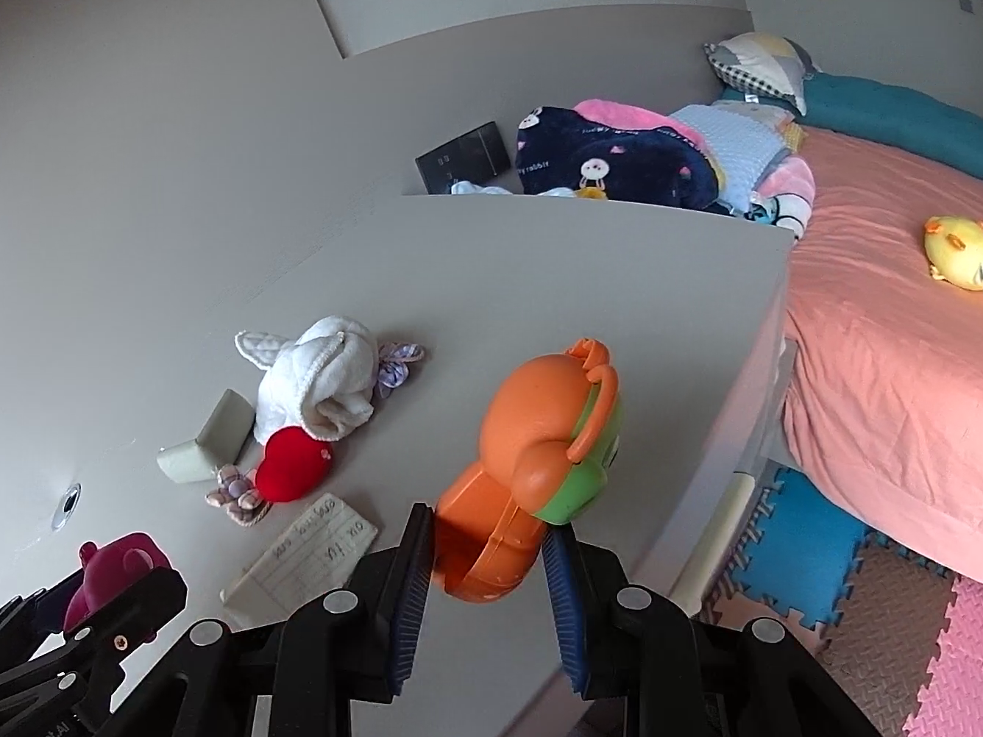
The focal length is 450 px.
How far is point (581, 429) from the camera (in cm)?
9.2
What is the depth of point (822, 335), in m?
0.562
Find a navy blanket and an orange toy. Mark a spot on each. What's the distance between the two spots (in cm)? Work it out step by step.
Navy blanket: pixel (563, 148), depth ≈ 56.5 cm
Orange toy: pixel (555, 417), depth ≈ 9.3 cm
Offset across the image ≈ 37.6 cm
Depth offset = 56.5 − 9.3 = 47.2 cm
Distance = √(offset across the image² + depth offset²) = √(37.6² + 47.2²) = 60.3 cm
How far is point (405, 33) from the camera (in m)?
0.464
